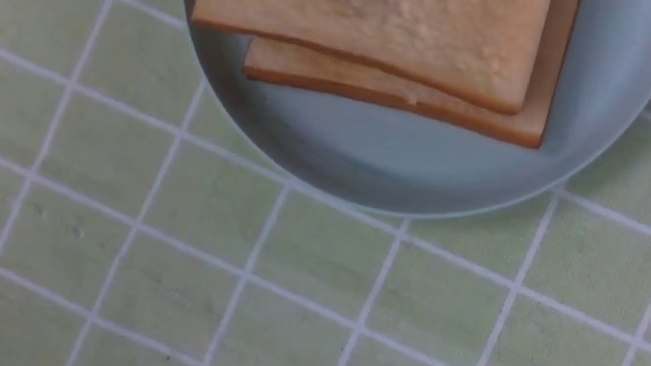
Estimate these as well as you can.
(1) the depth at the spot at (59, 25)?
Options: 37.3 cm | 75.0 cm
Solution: 37.3 cm
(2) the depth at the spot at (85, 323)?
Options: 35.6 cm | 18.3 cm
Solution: 35.6 cm
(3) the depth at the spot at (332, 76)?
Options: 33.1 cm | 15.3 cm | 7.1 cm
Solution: 33.1 cm
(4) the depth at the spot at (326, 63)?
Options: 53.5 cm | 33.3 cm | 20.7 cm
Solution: 33.3 cm
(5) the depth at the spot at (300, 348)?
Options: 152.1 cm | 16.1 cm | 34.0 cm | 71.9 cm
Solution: 34.0 cm
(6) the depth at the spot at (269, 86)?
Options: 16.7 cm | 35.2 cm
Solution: 35.2 cm
